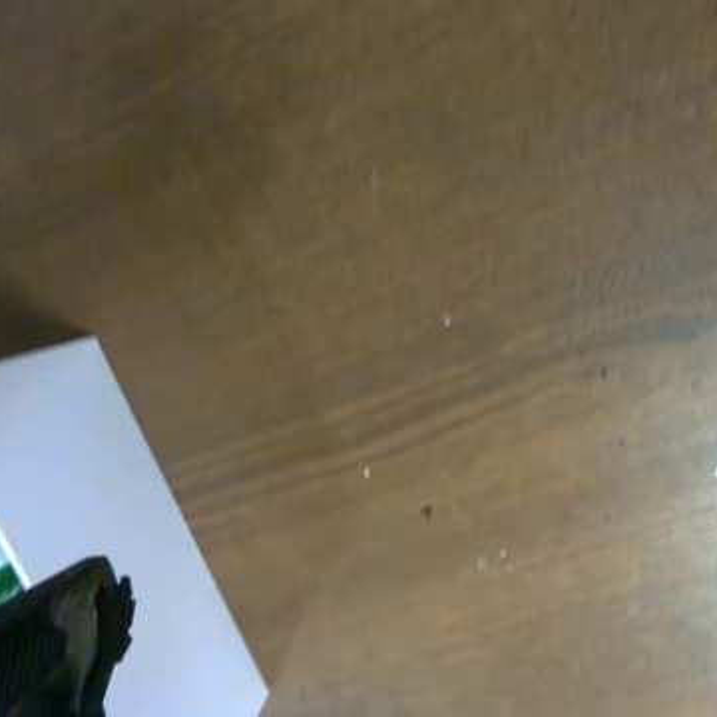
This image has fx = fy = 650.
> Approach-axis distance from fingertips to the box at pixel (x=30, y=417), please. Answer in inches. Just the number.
5.1
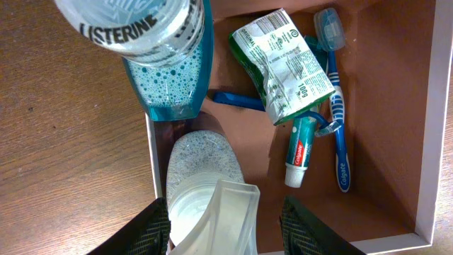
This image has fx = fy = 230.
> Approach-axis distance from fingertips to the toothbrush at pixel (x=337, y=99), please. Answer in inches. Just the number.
5.6
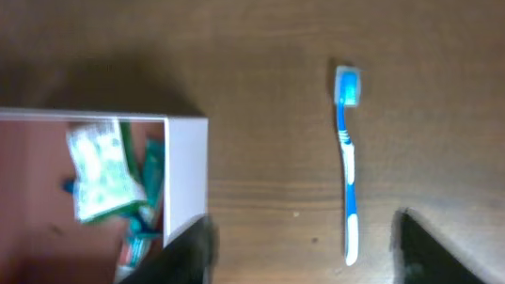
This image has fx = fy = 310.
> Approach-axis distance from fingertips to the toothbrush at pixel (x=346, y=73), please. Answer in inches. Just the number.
8.5
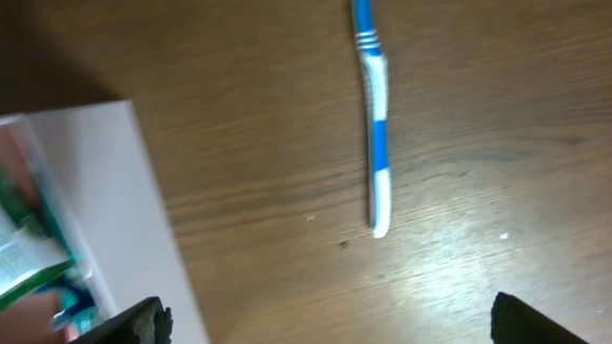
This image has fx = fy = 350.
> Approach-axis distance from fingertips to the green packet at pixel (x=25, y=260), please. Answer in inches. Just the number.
2.7
